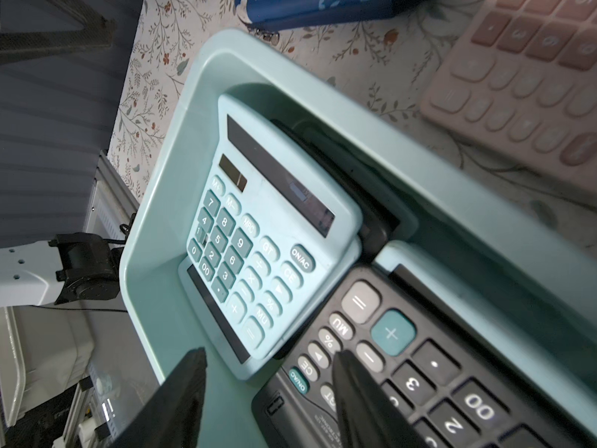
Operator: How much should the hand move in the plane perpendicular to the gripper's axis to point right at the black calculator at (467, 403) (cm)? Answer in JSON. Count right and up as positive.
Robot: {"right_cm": 8.7, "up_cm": -3.0}
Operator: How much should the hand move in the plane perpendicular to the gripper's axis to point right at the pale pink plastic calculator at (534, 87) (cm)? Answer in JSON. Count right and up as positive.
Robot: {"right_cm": 16.5, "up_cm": 8.6}
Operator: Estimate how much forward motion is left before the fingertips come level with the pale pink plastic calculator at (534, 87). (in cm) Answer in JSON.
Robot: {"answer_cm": 11.5}
